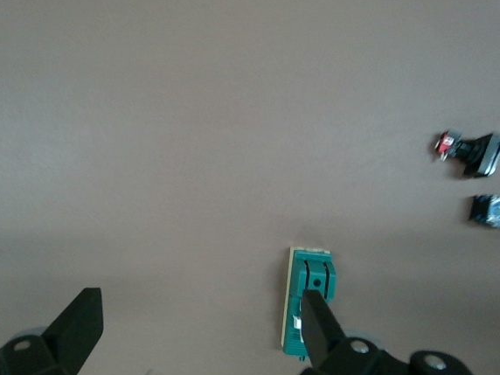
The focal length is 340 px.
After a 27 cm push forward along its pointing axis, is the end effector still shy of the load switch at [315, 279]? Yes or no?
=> no
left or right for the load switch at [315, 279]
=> right
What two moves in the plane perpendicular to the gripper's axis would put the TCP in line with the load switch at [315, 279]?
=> right: 10.9 cm, then down: 6.2 cm
